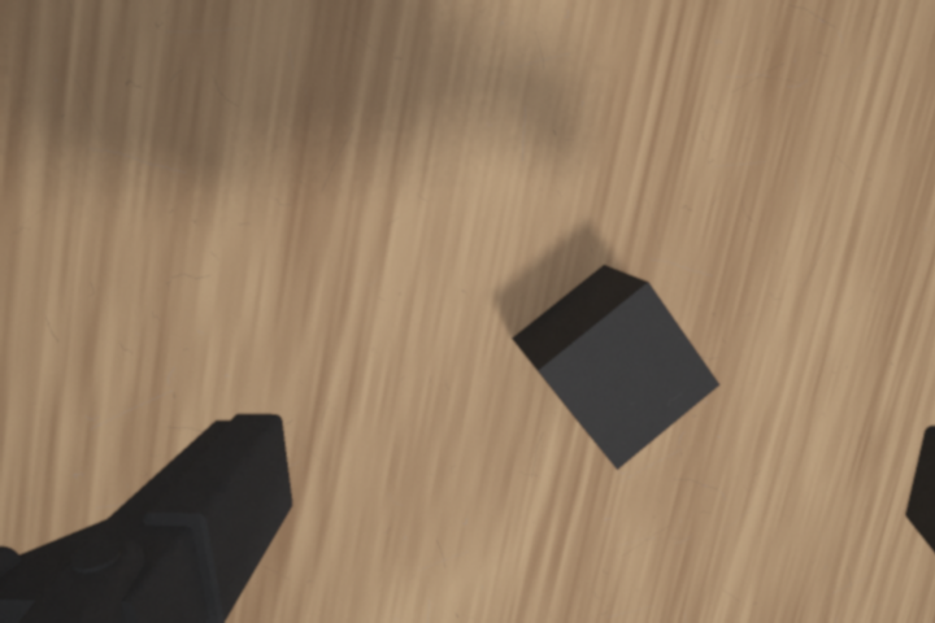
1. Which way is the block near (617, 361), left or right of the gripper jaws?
Should be right.
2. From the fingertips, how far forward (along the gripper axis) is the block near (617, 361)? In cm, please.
I'd say 10.0 centimetres.
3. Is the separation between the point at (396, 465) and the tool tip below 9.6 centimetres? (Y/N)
N
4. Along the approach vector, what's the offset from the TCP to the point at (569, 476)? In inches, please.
Estimated 5.2 inches.
